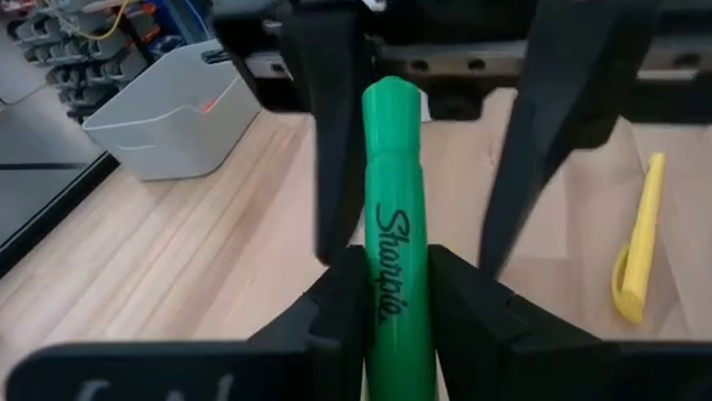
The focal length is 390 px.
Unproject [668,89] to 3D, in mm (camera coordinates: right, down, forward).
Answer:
(106, -38, 130)

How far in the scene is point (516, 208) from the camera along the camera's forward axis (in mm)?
94

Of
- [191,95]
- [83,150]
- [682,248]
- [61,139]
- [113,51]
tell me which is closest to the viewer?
[682,248]

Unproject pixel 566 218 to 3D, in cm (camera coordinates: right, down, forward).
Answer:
(14.4, 1.2, 26.5)

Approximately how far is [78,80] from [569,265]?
3.666m

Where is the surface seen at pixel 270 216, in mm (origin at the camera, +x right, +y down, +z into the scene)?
(-77, 15, 356)

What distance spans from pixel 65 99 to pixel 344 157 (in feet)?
13.099

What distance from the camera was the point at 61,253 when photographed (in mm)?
411

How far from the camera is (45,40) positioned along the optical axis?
2.696 meters

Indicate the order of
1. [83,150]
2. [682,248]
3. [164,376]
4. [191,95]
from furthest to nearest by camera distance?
1. [83,150]
2. [191,95]
3. [682,248]
4. [164,376]

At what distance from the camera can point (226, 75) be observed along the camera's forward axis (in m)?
0.548

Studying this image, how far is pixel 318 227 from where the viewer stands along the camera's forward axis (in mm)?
109

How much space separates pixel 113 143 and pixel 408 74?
395 millimetres

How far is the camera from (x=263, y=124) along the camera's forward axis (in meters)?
0.490

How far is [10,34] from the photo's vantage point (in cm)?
281.9

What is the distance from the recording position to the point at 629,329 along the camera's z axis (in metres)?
0.203

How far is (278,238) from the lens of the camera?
0.332 meters

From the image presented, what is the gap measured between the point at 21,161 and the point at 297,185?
3.772 m

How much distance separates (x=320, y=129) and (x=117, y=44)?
323.7cm

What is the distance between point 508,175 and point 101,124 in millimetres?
486

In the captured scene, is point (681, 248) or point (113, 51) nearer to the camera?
point (681, 248)

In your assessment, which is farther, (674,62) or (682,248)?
(682,248)

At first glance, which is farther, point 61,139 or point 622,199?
point 61,139
